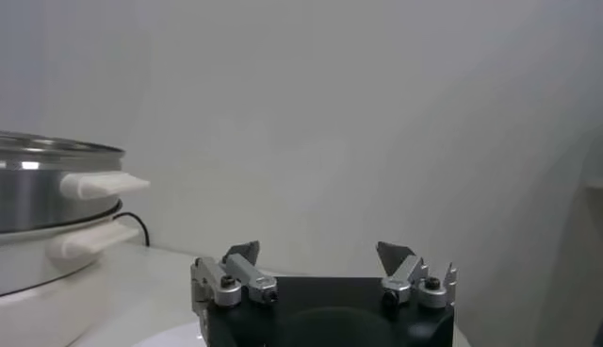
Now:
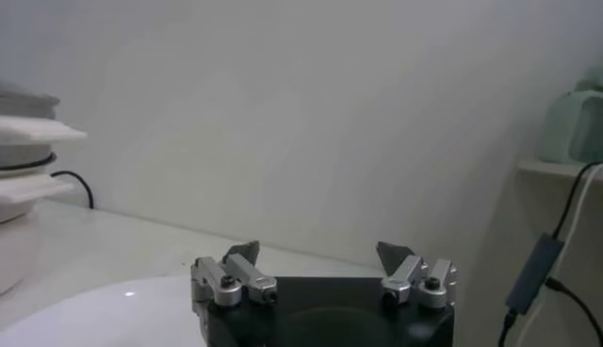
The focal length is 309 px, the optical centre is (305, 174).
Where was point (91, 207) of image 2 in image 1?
[147, 245]
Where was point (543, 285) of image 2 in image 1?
out of view
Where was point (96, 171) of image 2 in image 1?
[151, 210]
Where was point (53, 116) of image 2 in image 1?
[120, 167]
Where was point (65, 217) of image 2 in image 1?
[125, 256]
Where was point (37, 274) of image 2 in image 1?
[106, 316]
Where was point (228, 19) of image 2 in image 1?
[268, 60]
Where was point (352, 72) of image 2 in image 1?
[393, 99]
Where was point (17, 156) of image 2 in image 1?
[93, 207]
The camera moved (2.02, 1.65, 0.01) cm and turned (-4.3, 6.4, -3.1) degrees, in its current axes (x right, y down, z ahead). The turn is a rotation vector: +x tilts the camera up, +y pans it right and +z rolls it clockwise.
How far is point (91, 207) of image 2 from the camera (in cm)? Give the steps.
In image 1: (147, 245)
Lens distortion: small
Corrected for the turn = (147, 245) rotated by (4.3, -6.4, 3.1) degrees = (100, 215)
Disparity in x = 100 − 91 = 9 px, too small to triangulate
Depth by eye ≈ 65.0 cm
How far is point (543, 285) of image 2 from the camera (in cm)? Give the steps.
In image 1: out of view, so can't triangulate
Depth by eye ≈ 46.0 cm
